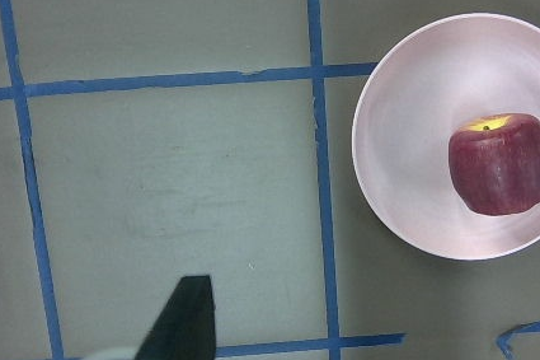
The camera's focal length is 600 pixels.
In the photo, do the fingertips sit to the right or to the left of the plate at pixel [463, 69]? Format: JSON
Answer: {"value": "left"}
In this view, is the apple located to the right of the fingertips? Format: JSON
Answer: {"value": true}
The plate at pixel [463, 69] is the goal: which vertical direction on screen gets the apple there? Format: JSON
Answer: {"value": "up"}
